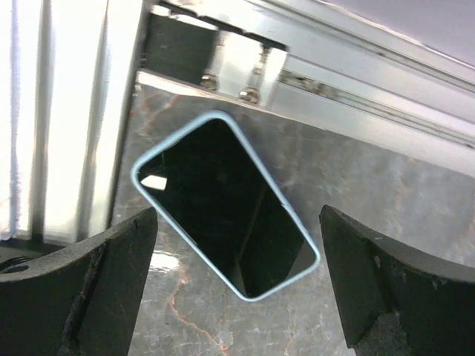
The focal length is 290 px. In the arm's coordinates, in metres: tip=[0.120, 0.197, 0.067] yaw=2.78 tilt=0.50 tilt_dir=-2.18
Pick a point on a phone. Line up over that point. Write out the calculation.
Phone: pixel (203, 178)
Where the gripper would land: (229, 179)
Offset right in the image ~ -0.017 m
Offset up in the image ~ 0.002 m
Image right, in the arm's axes = (cos(yaw), sin(yaw)) = (cos(2.78), sin(2.78)) = (-0.935, 0.354)
Image up, in the arm's axes = (-sin(yaw), cos(yaw)) = (-0.354, -0.935)
Move = offset right * image right + offset up * image up = -0.017 * (-0.935, 0.354) + 0.002 * (-0.354, -0.935) = (0.015, -0.008) m
Target = tip + move = (0.120, 0.197) + (0.015, -0.008) = (0.135, 0.189) m
Length of the move = sqrt(0.015**2 + (-0.008)**2) = 0.017 m
Lined up to begin with (within 0.02 m)? 0.017 < 0.02, so yes
